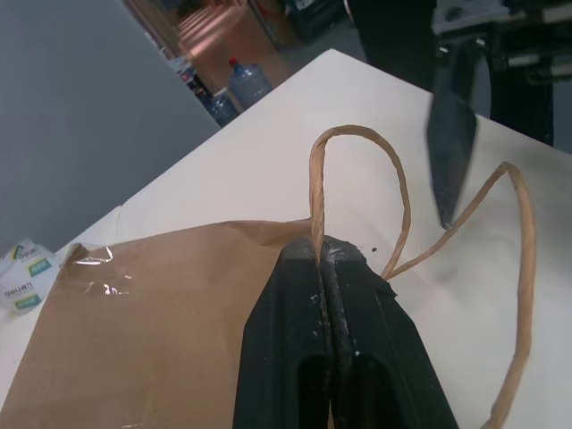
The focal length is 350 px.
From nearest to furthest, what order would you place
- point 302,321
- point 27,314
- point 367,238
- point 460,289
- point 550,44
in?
point 302,321, point 550,44, point 460,289, point 367,238, point 27,314

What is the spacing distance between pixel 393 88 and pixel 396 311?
0.30 m

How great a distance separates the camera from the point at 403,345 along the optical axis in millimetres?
61

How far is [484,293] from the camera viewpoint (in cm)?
16.4

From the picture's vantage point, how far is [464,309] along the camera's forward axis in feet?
0.54

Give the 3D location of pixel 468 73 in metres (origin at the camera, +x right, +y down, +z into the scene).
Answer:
(0.076, -0.059, 0.145)

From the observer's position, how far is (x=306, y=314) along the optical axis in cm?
6.3

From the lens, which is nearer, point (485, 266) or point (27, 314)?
point (485, 266)

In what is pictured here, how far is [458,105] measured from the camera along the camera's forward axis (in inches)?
5.44

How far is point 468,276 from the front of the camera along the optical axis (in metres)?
0.17

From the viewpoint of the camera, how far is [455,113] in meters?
0.14

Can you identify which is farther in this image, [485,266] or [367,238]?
[367,238]

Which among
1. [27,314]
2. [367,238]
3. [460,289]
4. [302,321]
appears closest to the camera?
[302,321]

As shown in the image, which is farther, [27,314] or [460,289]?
[27,314]

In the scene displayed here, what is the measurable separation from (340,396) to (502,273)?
0.14m

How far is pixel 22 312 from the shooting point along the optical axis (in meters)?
0.46

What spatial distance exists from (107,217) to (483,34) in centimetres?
54.4

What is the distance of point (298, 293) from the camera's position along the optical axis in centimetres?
6.8

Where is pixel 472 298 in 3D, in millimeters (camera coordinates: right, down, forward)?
(89, 40, 166)

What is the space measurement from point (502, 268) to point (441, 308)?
0.04m

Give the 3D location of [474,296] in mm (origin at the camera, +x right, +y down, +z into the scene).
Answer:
(90, 39, 166)

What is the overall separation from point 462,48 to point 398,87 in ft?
0.61
